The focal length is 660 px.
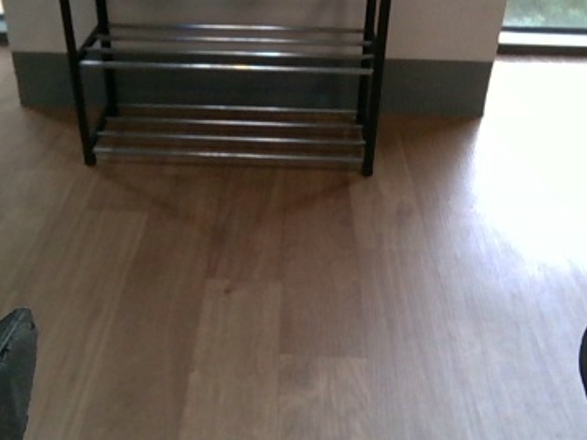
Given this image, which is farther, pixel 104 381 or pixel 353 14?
pixel 353 14

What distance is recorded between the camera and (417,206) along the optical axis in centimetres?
103.7

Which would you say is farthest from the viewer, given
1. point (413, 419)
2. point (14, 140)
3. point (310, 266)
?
point (14, 140)

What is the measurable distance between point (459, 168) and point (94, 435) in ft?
2.403

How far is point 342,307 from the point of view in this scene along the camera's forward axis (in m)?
0.851

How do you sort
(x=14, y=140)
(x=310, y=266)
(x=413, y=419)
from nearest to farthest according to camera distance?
1. (x=413, y=419)
2. (x=310, y=266)
3. (x=14, y=140)

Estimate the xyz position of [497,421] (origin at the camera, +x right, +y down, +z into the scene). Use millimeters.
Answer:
(215, 213, 720)

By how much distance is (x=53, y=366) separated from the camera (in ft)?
2.465

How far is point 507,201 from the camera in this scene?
1.055 meters

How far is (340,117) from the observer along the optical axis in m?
1.253

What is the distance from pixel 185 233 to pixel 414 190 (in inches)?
14.88

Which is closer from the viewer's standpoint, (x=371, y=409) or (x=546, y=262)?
(x=371, y=409)

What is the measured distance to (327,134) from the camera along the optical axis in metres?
1.208

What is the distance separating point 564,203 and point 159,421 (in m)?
0.712

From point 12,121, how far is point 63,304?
1.783ft

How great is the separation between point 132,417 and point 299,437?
0.178m

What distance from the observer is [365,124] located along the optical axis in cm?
112.3

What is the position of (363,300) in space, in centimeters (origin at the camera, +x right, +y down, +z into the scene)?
(8.9, 10.3, 86.1)

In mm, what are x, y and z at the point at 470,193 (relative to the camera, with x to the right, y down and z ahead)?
(283, -44, 1070)

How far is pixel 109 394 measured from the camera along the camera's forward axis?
724 mm

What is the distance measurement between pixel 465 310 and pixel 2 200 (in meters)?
0.708

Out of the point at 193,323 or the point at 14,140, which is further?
the point at 14,140

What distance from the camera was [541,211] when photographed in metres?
1.037
